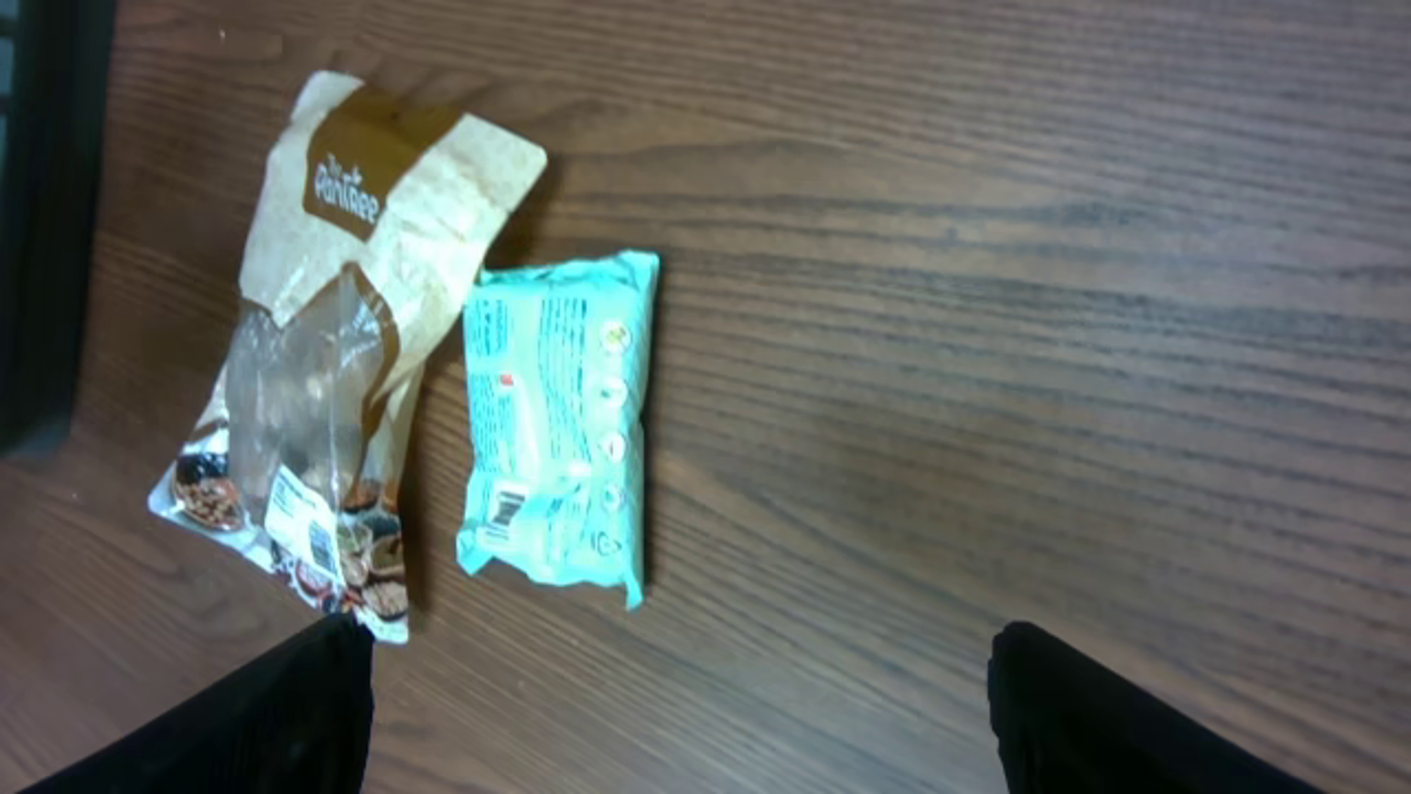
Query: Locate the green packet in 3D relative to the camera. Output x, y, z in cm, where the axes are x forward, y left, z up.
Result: (25.3, 4.9, 2.7)
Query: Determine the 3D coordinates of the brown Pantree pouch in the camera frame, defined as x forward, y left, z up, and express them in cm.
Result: (26.6, 11.2, 8.0)
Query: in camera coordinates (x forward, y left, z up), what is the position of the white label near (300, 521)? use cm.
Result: (29.4, 16.5, -5.3)
